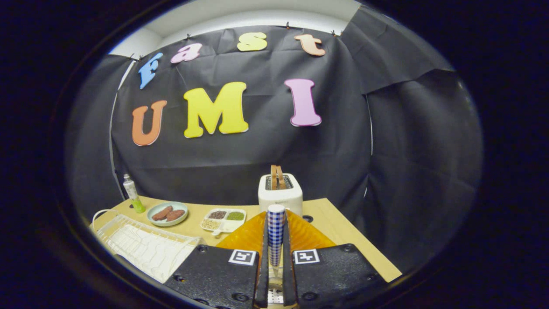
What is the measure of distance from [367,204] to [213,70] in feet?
4.342

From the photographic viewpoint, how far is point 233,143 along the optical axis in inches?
26.06

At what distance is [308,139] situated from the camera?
2.312ft

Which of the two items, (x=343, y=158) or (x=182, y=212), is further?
(x=343, y=158)

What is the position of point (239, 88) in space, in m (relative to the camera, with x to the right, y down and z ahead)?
(-0.182, -0.396, 0.641)

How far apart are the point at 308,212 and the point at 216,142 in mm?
556

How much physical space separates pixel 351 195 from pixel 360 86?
2.634 ft

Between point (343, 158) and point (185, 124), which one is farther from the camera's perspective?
point (343, 158)

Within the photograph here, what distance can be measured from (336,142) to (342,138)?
48mm

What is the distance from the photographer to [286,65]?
2.141 feet

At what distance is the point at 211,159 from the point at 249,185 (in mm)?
243

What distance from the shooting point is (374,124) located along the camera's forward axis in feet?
2.149

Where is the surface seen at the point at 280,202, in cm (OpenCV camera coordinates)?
(1.5, 14.0, 34.1)

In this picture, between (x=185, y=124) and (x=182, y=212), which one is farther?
(x=185, y=124)

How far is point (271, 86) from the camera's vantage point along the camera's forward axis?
662 millimetres

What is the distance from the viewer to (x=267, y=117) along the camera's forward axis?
672 mm

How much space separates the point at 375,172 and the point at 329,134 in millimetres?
393

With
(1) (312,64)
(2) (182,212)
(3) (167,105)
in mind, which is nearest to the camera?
(2) (182,212)

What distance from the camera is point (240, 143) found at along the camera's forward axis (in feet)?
2.187

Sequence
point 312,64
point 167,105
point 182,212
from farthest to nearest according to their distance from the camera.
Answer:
point 312,64
point 167,105
point 182,212

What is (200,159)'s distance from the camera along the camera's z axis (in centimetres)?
64.5

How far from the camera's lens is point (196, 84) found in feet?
1.973

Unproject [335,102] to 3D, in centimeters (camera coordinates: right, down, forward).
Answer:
(34.6, -34.6, 70.2)
